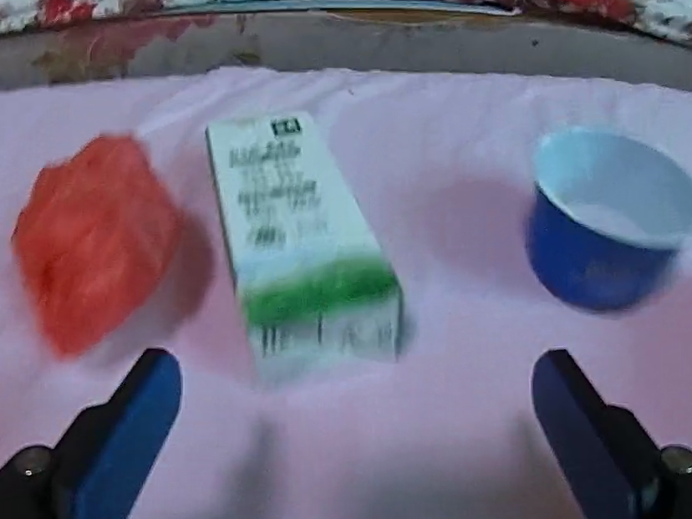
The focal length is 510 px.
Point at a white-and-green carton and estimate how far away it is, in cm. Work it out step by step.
Pixel: (296, 231)
Opposite edges: (228, 258), (368, 226)
Apparent span = √((368 − 228)² + (258 − 226)²) = 144 px
True span ≈ 5.3 cm
Depth = focal length × true span / apparent span = 510 × 5.3 / 144 = 18.8 cm
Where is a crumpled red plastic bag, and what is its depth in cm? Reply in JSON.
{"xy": [91, 236], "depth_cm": 16.0}
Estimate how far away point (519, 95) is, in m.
0.352
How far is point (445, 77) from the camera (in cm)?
36.9
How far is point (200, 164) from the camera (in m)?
0.282
